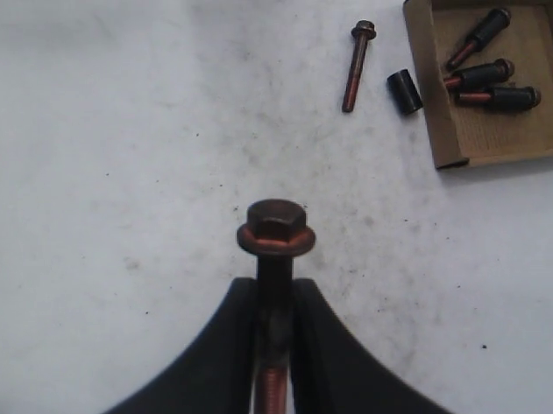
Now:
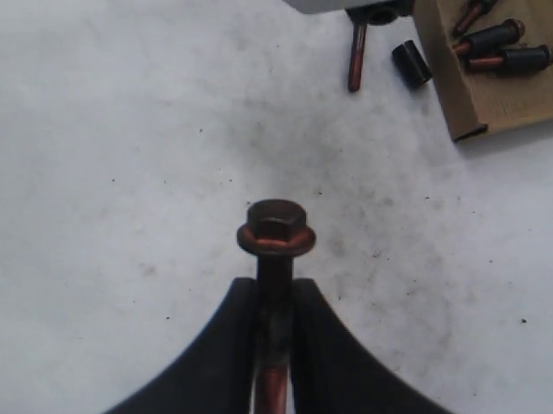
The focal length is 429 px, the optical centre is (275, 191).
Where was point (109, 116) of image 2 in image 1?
[109, 112]
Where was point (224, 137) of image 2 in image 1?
[219, 144]
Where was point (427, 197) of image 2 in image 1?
[405, 220]
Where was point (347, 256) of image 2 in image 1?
[325, 269]
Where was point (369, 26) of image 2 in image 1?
[367, 51]
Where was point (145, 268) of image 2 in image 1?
[129, 263]
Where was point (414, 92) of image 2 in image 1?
[404, 118]
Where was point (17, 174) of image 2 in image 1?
[13, 160]
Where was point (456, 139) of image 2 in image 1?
[439, 168]
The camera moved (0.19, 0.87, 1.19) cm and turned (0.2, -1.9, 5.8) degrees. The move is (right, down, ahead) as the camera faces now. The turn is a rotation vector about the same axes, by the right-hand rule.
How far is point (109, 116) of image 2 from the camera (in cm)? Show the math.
Same point in image 1: (109, 112)
Lens distortion: small
With the camera's turn undone = (109, 112) rotated by (-0.2, 1.9, -5.8) degrees = (118, 131)
Shift in y = 131 - 116 = 15 px
Pixels from centre = 131 - 191 = -60 px
Depth = (focal length · move down - pixels from centre · move ahead) / shift = (429 · 0.87 - (-60) · 1.19) / 15 = (373.23 - (-71.4)) / 15 = 444.63 / 15 = 29.6 cm
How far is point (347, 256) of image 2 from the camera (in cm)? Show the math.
Same point in image 1: (325, 269)
Lens distortion: small
With the camera's turn undone = (325, 269) rotated by (-0.2, 1.9, -5.8) degrees = (347, 265)
Shift in y = 265 - 256 = 9 px, too small to triangulate
Estimated depth ≈ 31.4 cm
